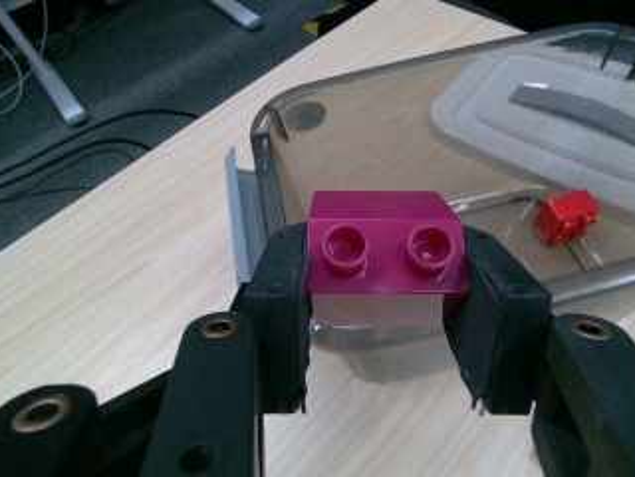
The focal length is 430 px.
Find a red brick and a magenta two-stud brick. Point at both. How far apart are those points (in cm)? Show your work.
Red brick: at (564, 217), depth ≈ 29.4 cm
Magenta two-stud brick: at (387, 257), depth ≈ 8.7 cm
Offset in the image plane ≈ 14.5 cm
Depth offset = 29.4 - 8.7 = 20.7 cm
Distance = sqrt(offset in the image plane^2 + depth offset^2) = sqrt(14.5^2 + 20.7^2) = 25.3 cm
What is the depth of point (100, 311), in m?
0.332
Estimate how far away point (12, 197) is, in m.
1.289
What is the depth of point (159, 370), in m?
0.300
